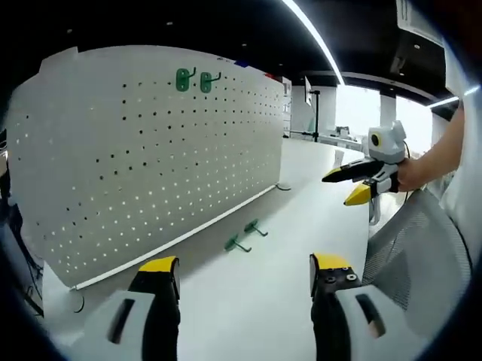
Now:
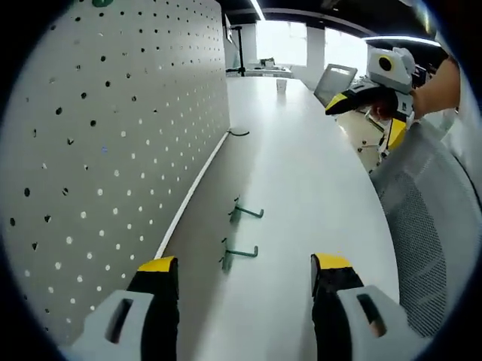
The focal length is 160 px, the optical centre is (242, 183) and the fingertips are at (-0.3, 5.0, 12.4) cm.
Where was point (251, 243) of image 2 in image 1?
[249, 245]
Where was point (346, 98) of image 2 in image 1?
[340, 171]
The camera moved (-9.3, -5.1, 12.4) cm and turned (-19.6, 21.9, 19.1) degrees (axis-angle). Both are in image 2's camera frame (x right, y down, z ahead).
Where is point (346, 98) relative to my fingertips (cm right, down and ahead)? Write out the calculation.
Same point in image 1: (340, 171)
Lens distortion: too large to triangulate
Estimated depth ~ 17.3 cm
Right of the camera ~ 15.3 cm
Down from the camera ~ -12.5 cm
From the fingertips = (right, down, depth) - fingertips = (15.3, -12.5, 17.3) - (-0.3, 5.0, 12.4) = (15.6, -17.5, 4.9) cm
If I closed now, would that point be between the fingertips? no
